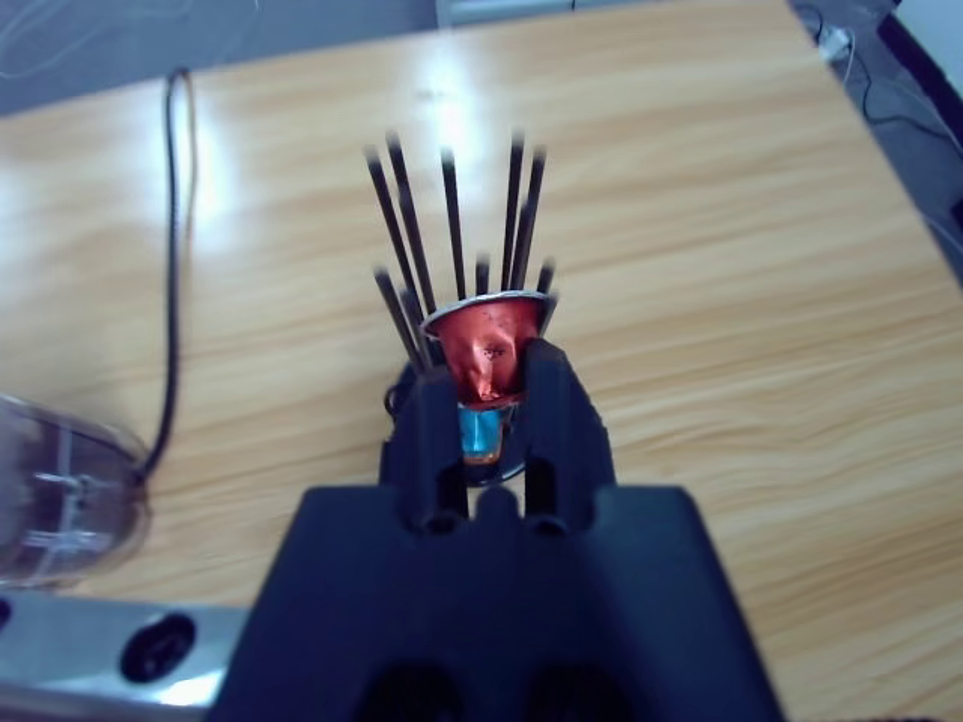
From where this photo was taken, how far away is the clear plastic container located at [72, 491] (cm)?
Roughly 23.1 cm from the viewpoint.
